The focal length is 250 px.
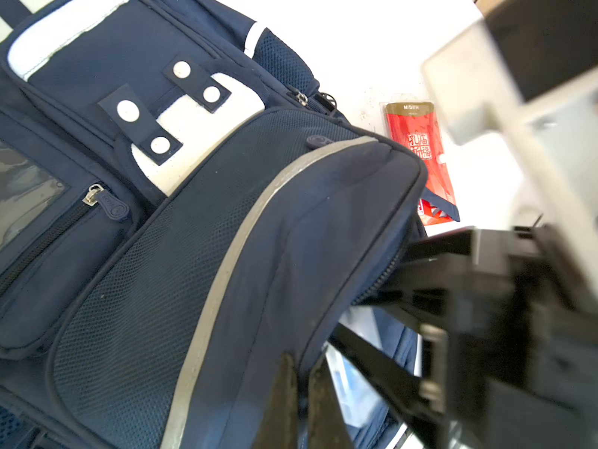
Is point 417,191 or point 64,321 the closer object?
point 417,191

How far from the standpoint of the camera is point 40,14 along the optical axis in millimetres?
215

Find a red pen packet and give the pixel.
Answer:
(423, 152)

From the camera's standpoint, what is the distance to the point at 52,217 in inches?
6.88

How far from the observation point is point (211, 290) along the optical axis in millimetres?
129

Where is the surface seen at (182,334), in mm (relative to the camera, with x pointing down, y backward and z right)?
(56, -138, -63)

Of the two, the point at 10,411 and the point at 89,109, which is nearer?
the point at 10,411

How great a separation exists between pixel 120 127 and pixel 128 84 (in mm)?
41

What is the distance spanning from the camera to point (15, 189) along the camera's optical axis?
17.7cm

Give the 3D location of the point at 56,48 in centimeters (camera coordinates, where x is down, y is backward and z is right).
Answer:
(-13.6, -21.2, -20.1)

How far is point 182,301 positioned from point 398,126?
1.066 feet

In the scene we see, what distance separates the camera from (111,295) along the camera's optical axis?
0.165 meters

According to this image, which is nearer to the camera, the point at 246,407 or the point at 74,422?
the point at 246,407

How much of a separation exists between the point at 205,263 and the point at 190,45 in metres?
0.208

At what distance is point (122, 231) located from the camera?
18.6cm

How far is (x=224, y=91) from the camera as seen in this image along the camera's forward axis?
22.4cm

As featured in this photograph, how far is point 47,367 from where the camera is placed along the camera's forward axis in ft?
0.496

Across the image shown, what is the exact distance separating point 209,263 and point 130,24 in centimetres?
23.3
